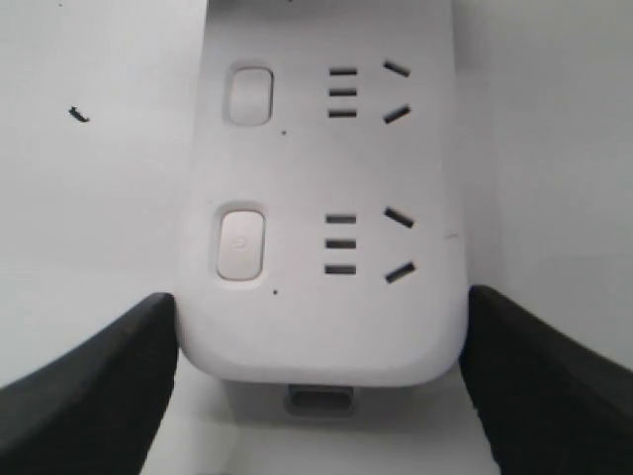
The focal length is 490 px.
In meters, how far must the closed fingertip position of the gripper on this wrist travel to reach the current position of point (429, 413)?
0.040

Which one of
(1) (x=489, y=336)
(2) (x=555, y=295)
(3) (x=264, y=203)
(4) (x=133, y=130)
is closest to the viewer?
(1) (x=489, y=336)

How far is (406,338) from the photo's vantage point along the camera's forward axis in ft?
0.353

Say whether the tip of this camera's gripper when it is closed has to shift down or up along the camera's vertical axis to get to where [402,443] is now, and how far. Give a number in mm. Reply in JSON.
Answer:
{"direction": "down", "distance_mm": 30}

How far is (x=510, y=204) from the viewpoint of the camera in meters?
0.148

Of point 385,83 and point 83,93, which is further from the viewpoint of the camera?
point 83,93

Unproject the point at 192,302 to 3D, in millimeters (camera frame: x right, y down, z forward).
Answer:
(-28, 20, 113)

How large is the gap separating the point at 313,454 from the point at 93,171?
110 mm

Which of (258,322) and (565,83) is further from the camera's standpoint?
(565,83)

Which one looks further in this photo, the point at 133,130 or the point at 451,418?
the point at 133,130

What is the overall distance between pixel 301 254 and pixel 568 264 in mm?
82

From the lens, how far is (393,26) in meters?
0.131

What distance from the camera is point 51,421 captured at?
0.216 ft

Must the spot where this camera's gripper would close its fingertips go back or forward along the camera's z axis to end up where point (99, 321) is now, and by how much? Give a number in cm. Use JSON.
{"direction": "forward", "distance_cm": 2.7}

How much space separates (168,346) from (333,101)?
7.1cm

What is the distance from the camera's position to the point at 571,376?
77mm

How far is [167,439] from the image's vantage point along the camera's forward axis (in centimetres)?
9.7

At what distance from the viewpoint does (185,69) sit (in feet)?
0.549

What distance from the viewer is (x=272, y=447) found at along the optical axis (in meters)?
0.134

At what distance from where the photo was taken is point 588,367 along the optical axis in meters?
0.079

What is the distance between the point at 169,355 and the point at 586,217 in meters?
0.123

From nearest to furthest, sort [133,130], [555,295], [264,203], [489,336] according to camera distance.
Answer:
[489,336], [264,203], [555,295], [133,130]

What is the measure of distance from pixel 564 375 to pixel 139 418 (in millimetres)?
69

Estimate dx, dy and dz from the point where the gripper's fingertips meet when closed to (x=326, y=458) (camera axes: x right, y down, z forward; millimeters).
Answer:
(2, 34, 13)

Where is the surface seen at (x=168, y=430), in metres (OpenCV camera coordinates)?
(-0.029, 0.043, 0.098)

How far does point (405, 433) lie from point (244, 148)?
3.45 inches

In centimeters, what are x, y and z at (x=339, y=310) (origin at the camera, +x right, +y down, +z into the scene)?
(0.6, 2.2, 11.1)
